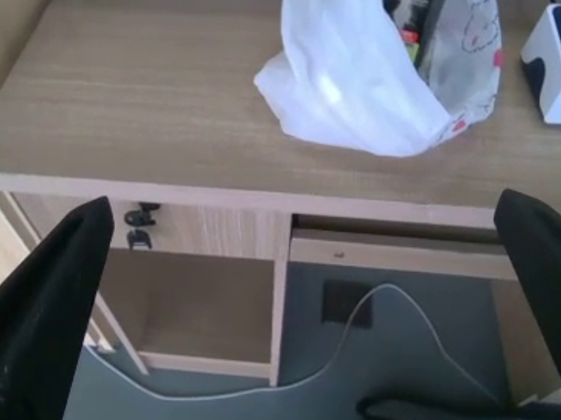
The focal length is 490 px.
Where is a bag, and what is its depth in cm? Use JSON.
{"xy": [349, 95], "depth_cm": 42.3}
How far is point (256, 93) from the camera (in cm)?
51.1
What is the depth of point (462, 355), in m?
1.07
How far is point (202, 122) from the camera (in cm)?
48.6
